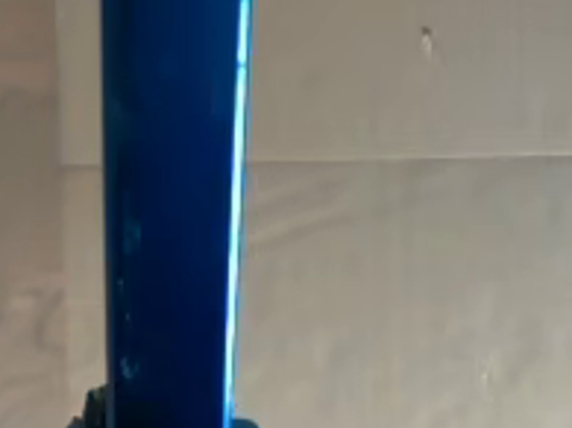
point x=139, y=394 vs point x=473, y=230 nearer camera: point x=139, y=394
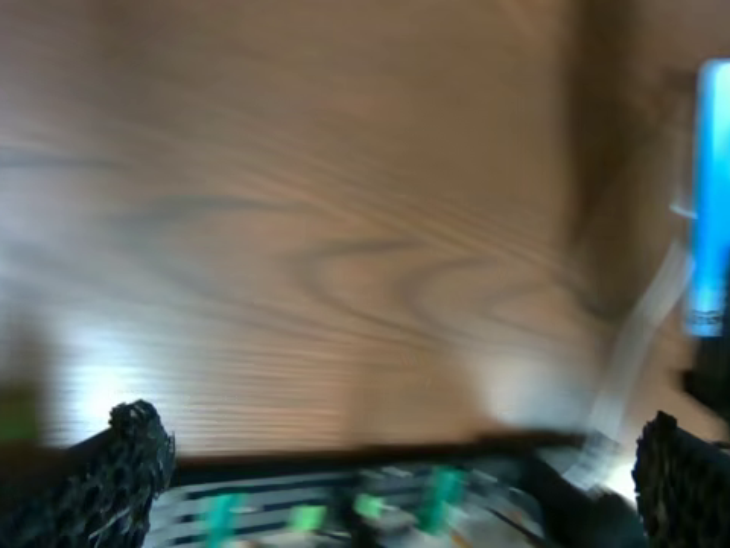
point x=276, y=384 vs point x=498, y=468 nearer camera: point x=276, y=384
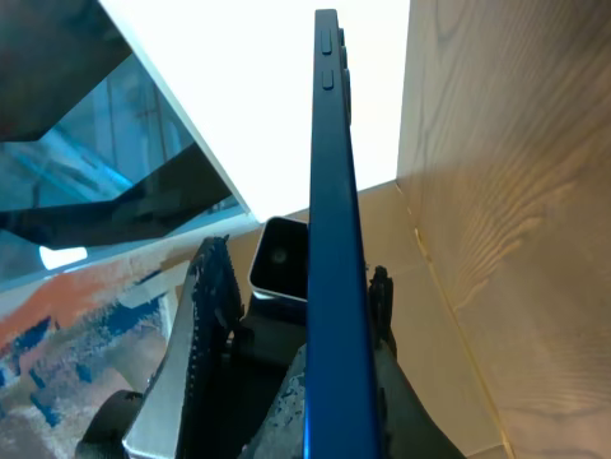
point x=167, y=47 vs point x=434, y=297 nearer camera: point x=167, y=47
